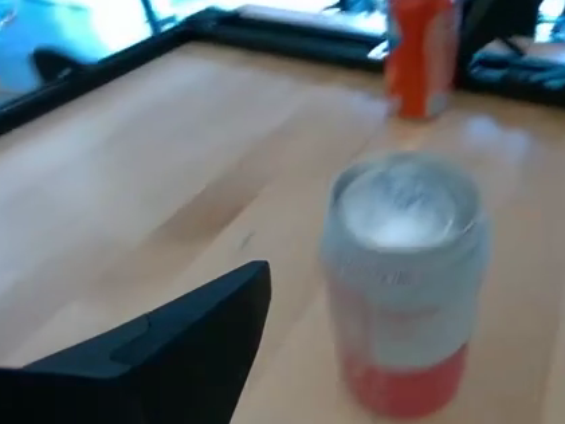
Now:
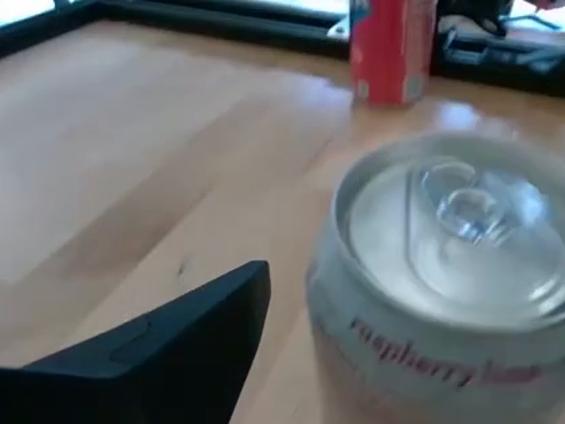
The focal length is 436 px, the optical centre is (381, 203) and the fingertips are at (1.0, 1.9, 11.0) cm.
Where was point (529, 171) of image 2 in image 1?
[448, 179]
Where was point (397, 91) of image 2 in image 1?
[422, 107]
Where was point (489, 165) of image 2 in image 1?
[425, 175]
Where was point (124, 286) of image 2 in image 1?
[206, 253]
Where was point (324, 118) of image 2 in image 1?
[362, 127]
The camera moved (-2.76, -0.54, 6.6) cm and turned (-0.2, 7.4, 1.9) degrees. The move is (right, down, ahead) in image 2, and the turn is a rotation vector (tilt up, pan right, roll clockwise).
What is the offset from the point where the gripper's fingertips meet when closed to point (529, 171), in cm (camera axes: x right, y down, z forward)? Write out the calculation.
Same point in image 1: (448, 179)
Lens distortion: small
Corrected for the turn = (448, 179) rotated by (0.2, -7.4, -1.9) degrees = (390, 176)
Parallax in x = 390 − 529 = -139 px
Pixels from centre = 390 − 381 = 9 px
Depth = (focal length × move right − pixels from centre × move ahead) / parallax = (436 × (-2.76) − 9 × 6.6) / (-139) = (-1203.36 − 59.4) / (-139) = -1262.76 / (-139) = 9.1 cm
Right of the camera = (x − centre x) × depth / focal length = (529 − 381) × 9.1 / 436 = 3.1 cm
Down from the camera = (y − centre y) × depth / focal length = (171 − 203) × 9.1 / 436 = -0.7 cm
Offset = (right, down, depth) − fingertips = (3.1, -0.7, 9.1) − (1.0, 1.9, 11.0) = (2.1, -2.6, -1.9) cm
Would closing now pinch that exact spot? no
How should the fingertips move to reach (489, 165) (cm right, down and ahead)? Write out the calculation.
Same point in image 1: (425, 175)
Lens distortion: small
Corrected for the turn = (425, 175) rotated by (0.2, -7.4, -1.9) degrees = (368, 173)
Parallax in x = 368 − 489 = -121 px
Pixels from centre = 368 − 381 = -13 px
Depth = (focal length × move right − pixels from centre × move ahead) / parallax = (436 × (-2.76) − (-13) × 6.6) / (-121) = (-1203.36 − (-85.8)) / (-121) = -1117.56 / (-121) = 9.2 cm
Right of the camera = (x − centre x) × depth / focal length = (489 − 381) × 9.2 / 436 = 2.3 cm
Down from the camera = (y − centre y) × depth / focal length = (165 − 203) × 9.2 / 436 = -0.8 cm
Offset = (right, down, depth) − fingertips = (2.3, -0.8, 9.2) − (1.0, 1.9, 11.0) = (1.3, -2.7, -1.8) cm
Would closing now pinch that exact spot? no
